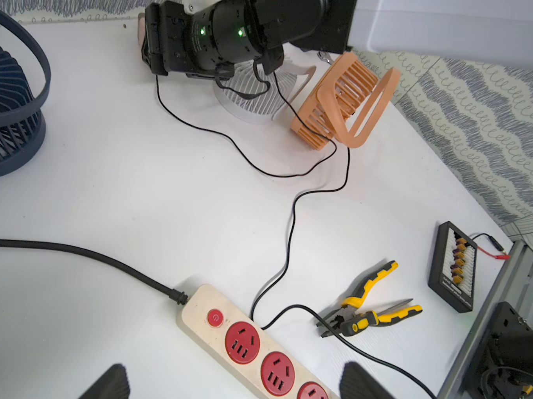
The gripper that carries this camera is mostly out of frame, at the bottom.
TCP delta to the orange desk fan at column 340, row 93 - right 151 mm, up 80 mm, forward 356 mm
